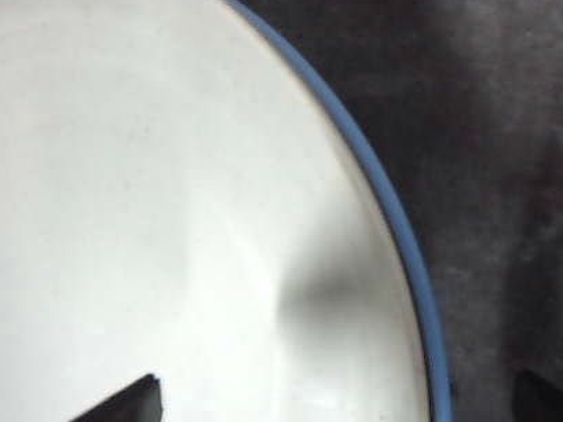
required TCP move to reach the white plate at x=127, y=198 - Left by 2.2 inches, up by 0.9 inches and forward by 2.2 inches
